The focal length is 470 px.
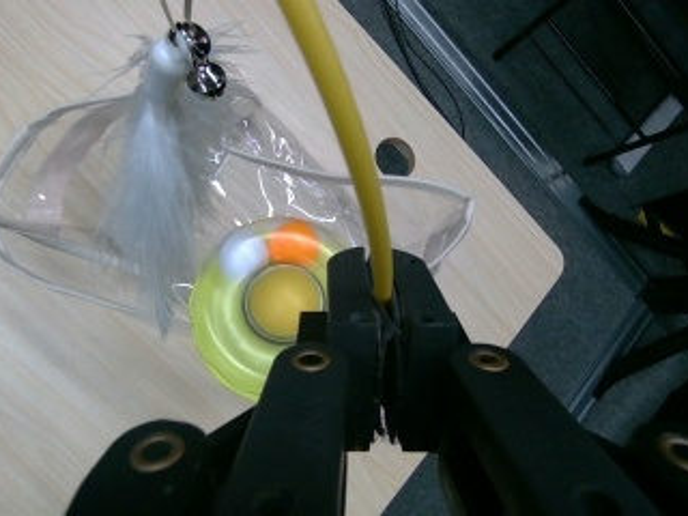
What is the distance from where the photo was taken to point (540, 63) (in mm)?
1434

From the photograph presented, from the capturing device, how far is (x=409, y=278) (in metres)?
0.098

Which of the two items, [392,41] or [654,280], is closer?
[392,41]

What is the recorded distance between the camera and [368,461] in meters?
0.488

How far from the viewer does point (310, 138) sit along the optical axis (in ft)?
1.665

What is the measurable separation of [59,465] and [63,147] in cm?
27.7

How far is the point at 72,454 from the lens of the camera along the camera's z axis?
0.407 m

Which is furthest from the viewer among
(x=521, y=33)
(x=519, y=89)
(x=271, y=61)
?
(x=519, y=89)

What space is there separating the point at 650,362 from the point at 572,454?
1514 mm

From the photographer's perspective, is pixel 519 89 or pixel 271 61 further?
pixel 519 89

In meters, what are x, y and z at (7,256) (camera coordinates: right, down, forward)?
(-0.230, -0.001, 0.310)

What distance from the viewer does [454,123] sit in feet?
4.349

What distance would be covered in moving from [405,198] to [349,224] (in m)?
0.068

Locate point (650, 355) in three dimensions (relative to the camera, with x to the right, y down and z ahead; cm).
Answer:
(83.4, 26.7, 129.2)

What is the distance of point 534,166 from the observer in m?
1.394

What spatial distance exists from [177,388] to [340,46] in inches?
16.06

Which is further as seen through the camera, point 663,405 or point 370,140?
point 663,405

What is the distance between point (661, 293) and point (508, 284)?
44.32 inches

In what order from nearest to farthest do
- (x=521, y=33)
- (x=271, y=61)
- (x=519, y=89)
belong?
(x=271, y=61) → (x=521, y=33) → (x=519, y=89)

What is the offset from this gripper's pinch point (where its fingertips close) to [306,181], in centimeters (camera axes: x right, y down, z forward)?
(-4.6, -8.8, 38.7)

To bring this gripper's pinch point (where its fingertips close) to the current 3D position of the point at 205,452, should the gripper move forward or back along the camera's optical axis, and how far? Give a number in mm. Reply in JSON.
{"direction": "back", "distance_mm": 56}

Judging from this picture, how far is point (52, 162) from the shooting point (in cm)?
35.4

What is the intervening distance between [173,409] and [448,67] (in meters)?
1.217

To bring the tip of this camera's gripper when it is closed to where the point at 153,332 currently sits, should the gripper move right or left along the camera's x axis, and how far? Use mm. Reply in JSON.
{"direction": "left", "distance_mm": 186}

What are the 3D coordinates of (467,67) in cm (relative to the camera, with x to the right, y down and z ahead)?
(35.5, -54.9, 135.3)

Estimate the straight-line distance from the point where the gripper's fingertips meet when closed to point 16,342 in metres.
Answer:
0.421

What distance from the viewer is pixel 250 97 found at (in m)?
0.485
